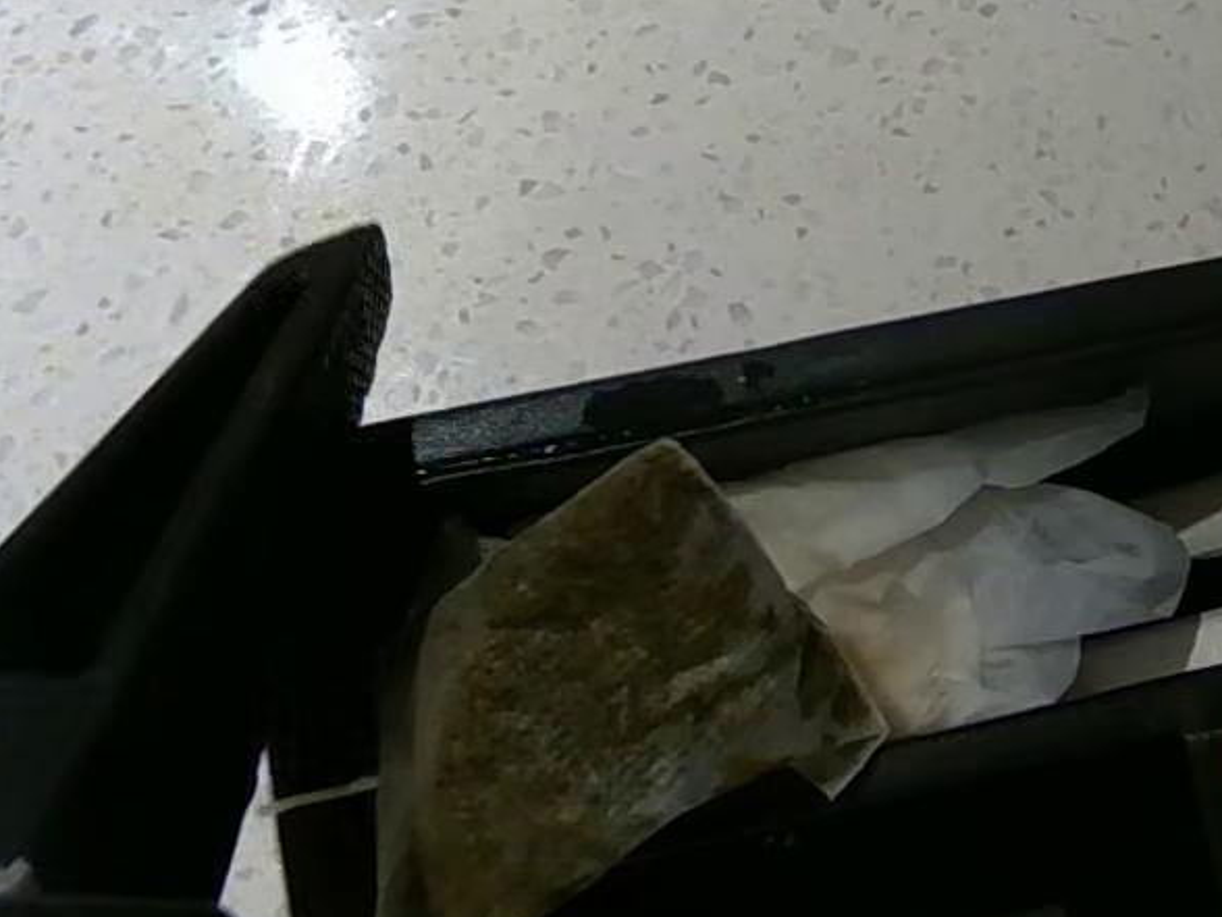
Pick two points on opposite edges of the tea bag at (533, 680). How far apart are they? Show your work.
Real size: about 2.5 cm
Edge pixels: (476, 571), (625, 857)
Size in pixels = sqrt((625 - 476)^2 + (857 - 571)^2) = 322 px
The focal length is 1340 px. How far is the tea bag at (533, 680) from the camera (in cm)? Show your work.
Distance from the camera = focal length * real size / size in pixels = 1340 * 2.5 / 322 = 10.4 cm
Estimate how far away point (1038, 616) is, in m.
0.127
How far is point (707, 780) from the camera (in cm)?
10.4
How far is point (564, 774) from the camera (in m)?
0.101
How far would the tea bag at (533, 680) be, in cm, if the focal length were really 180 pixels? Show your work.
Distance from the camera = focal length * real size / size in pixels = 180 * 2.5 / 322 = 1.4 cm
